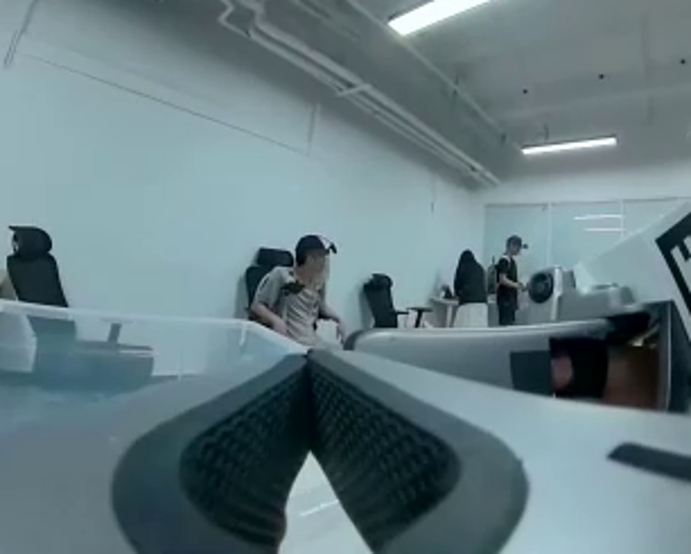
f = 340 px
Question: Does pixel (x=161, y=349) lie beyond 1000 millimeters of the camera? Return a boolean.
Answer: false

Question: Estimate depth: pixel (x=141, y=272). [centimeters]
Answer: around 220.4 centimeters

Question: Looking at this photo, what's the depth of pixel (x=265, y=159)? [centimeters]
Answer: around 279.2 centimeters

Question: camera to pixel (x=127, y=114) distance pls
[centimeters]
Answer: around 189.9 centimeters

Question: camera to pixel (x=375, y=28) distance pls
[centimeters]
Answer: around 276.7 centimeters

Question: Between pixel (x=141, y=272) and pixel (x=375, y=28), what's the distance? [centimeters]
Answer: around 308.4 centimeters

